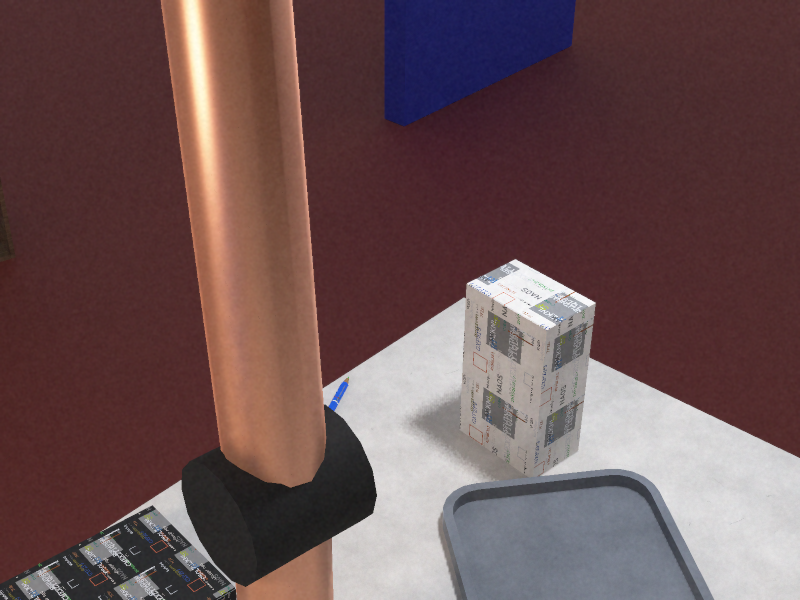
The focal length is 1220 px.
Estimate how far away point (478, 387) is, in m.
1.06
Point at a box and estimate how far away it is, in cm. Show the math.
Position in the image: (525, 366)
Edges: (510, 464), (533, 269)
Size in pixels = sqrt((533 - 510)**2 + (464 - 269)**2) = 196 px
True size ~ 17.3 cm
Depth = focal length * true size / size in pixels = 1220 * 17.3 / 196 = 107.7 cm
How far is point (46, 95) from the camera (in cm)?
350.8
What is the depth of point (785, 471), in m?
1.07
